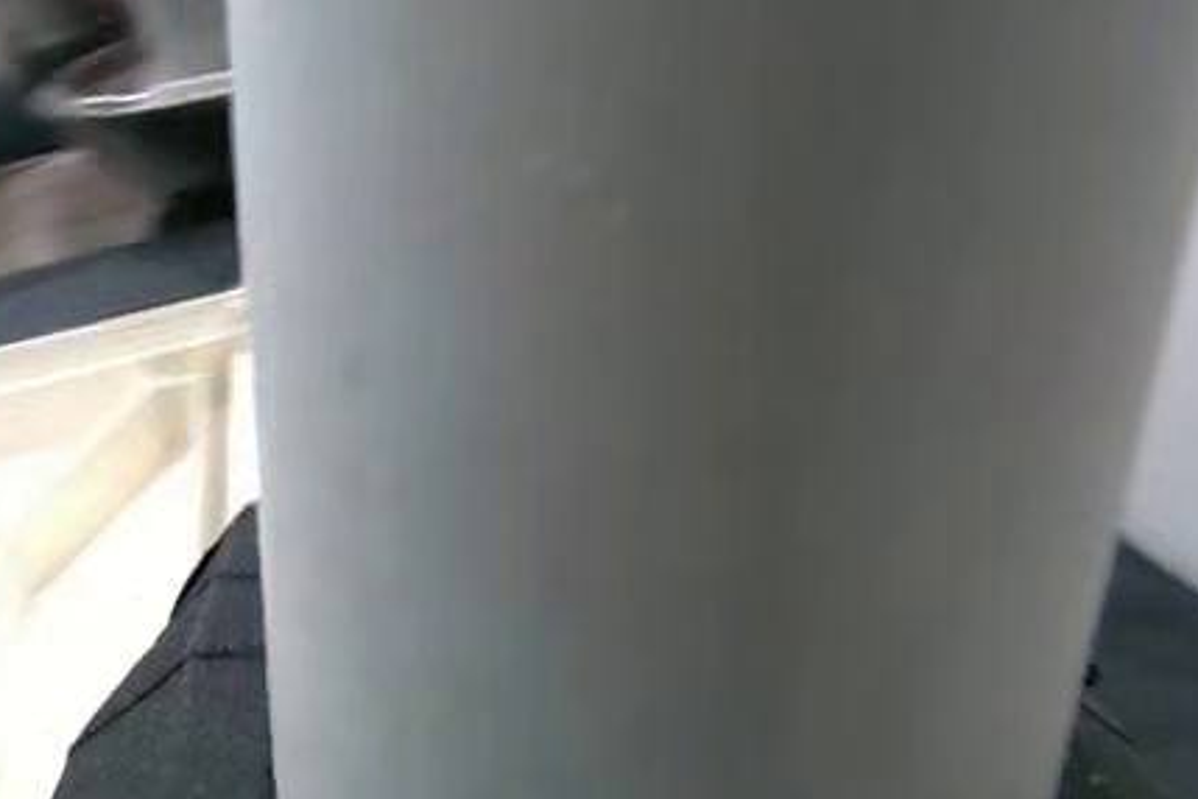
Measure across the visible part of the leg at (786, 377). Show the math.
True size: about 4.0 cm
Edge pixels: (258, 377), (1149, 377)
Apparent size = 1149 - 258 = 891 px
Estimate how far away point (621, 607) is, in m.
0.05
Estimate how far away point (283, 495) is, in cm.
5.5
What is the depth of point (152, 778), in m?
0.07
